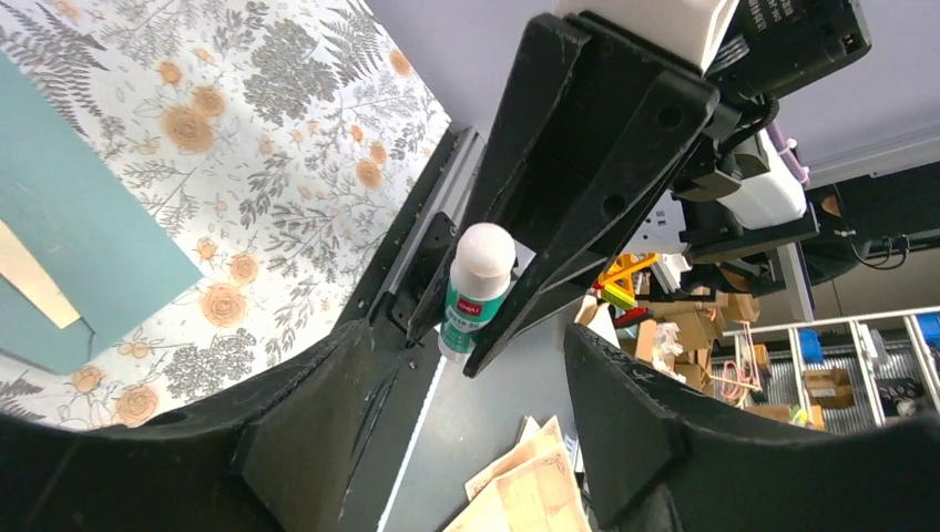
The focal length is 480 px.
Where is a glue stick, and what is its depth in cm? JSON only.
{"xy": [481, 268], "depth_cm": 14.0}
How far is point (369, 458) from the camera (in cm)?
52.5
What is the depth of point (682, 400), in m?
0.09
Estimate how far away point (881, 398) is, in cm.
329.6
